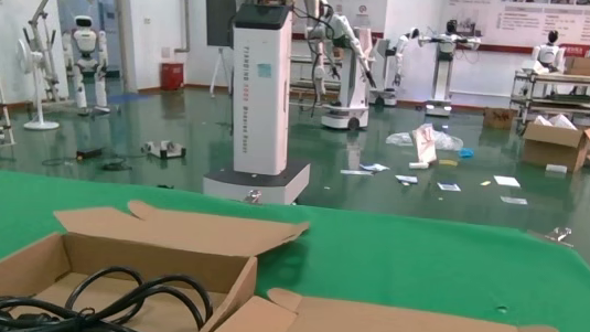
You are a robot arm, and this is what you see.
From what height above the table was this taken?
10.9 in.
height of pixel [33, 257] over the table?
1.6 in.
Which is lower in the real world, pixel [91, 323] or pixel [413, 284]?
Pixel [413, 284].
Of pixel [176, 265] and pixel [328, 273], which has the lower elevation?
Pixel [328, 273].
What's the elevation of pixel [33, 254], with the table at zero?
1.7 in.
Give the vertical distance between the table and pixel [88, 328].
1.4 in.
